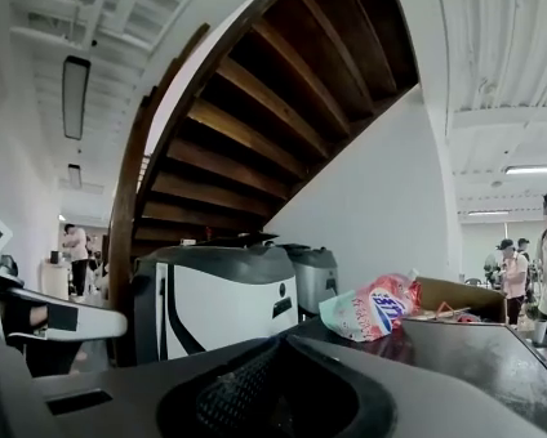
extra camera distance the surface at (112, 144) compared to the surface at (124, 233)	1.14 meters
the wooden staircase near (290, 77) depth from viewpoint	1.12 meters
real distance the wooden staircase near (290, 77) to the surface at (112, 144)	2.90 meters
the surface at (361, 214) camera depth	1.60 meters
the surface at (459, 174) compared to the surface at (216, 215), nearer	The surface at (216, 215)
